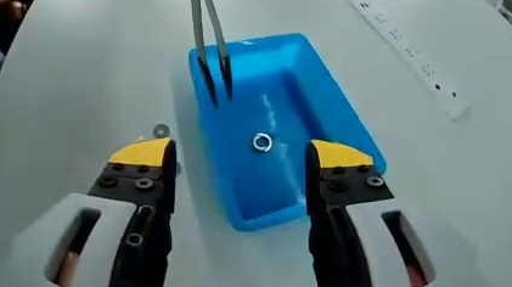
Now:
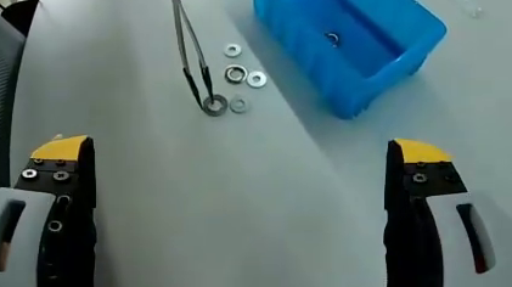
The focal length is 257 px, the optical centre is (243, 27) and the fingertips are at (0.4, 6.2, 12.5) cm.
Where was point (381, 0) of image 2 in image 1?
[330, 110]
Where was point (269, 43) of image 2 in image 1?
[196, 127]
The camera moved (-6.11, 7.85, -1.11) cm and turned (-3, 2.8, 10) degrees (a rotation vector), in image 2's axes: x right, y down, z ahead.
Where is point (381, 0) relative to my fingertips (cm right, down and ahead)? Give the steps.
In image 1: (330, 110)
Lens distortion: too large to triangulate
Estimated depth ≈ 23.8 cm
Right of the camera ≈ 14.2 cm
Down from the camera ≈ -2.8 cm
Offset = (right, down, depth) - fingertips = (14.2, -2.8, 23.8) - (0.4, 6.2, 12.5) = (13.8, -9.0, 11.3) cm
Between the fingers? no
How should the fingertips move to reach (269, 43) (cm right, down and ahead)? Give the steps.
In image 1: (196, 127)
Lens distortion: too large to triangulate
Estimated depth ≈ 24.1 cm
Right of the camera = (x - centre x) × depth / focal length = (269 - 243) × 24.1 / 257 = 2.4 cm
Down from the camera = (y - centre y) × depth / focal length = (43 - 27) × 24.1 / 257 = 1.5 cm
Offset = (right, down, depth) - fingertips = (2.4, 1.5, 24.1) - (0.4, 6.2, 12.5) = (2.0, -4.7, 11.6) cm
Between the fingers? no
